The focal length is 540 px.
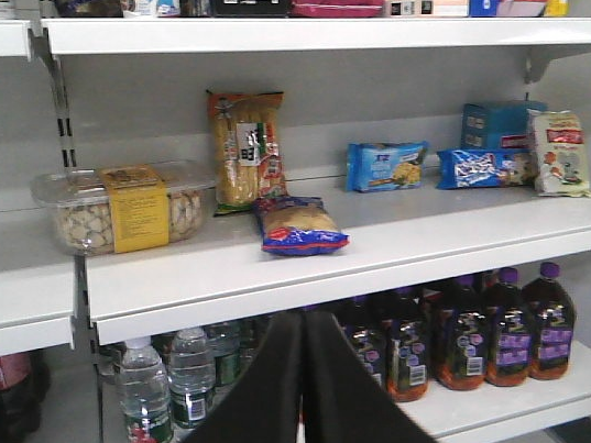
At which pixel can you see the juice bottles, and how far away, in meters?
(512,334), 0.911 meters

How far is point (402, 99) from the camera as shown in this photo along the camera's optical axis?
1.063 m

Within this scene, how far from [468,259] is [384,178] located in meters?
0.307

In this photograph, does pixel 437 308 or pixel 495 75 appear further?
pixel 495 75

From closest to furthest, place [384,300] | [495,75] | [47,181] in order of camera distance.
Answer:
[47,181]
[384,300]
[495,75]

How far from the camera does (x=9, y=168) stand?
0.850m

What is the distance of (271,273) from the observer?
68.0cm

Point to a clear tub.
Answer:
(117,206)

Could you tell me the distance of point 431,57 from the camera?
1.059 m

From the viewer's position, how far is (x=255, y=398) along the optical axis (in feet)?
0.268

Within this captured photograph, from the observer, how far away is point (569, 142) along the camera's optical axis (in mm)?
972

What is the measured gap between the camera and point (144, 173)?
0.780 meters

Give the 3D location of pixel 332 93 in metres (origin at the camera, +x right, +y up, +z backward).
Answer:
(0.070, 0.237, -1.006)

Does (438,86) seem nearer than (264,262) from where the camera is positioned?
No

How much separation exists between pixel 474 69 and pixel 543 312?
19.83 inches

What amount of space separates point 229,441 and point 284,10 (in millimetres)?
571

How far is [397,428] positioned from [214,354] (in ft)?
2.342

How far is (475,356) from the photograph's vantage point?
0.918 meters

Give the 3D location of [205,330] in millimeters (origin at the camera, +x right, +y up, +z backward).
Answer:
(-123, -150, -749)
